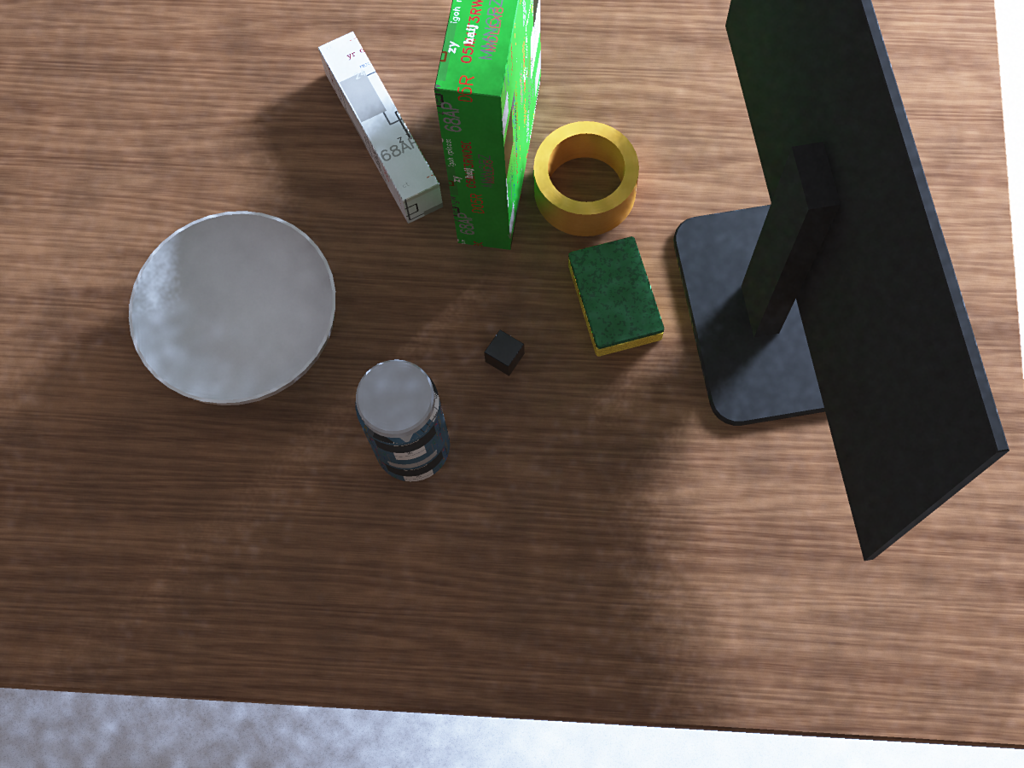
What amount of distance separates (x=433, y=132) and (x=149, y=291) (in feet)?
1.092

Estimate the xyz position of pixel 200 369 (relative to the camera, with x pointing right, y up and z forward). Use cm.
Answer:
(-30.1, 1.4, 121.8)

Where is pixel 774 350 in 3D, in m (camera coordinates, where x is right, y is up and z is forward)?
(0.252, 0.032, 1.209)

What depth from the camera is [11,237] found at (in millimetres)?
1282

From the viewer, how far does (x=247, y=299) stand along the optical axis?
124.8 centimetres

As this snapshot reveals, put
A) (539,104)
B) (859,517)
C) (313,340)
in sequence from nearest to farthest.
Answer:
(859,517), (313,340), (539,104)

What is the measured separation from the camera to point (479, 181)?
3.720ft

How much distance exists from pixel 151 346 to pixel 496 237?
34.7 cm

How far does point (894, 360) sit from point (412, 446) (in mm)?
407

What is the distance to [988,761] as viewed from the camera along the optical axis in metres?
1.698

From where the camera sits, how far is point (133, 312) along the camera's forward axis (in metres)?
1.184

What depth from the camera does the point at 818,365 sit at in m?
1.100

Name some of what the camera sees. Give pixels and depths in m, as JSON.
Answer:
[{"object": "sponge", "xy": [615, 296], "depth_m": 1.214}, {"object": "monitor", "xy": [840, 273], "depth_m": 0.995}]

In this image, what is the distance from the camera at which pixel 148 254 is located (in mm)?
1272

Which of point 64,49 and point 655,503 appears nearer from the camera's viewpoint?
point 655,503

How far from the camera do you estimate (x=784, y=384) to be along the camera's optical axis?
3.930 feet

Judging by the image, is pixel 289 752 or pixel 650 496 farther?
pixel 289 752

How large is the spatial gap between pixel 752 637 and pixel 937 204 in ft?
1.572
